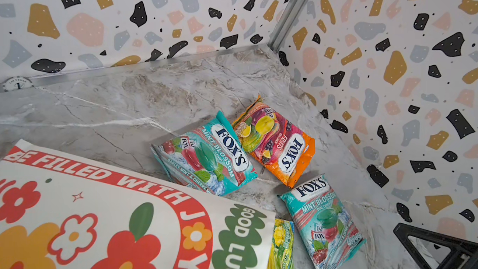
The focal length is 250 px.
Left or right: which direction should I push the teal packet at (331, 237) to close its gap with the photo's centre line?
left

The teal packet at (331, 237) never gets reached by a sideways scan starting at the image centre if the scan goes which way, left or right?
left

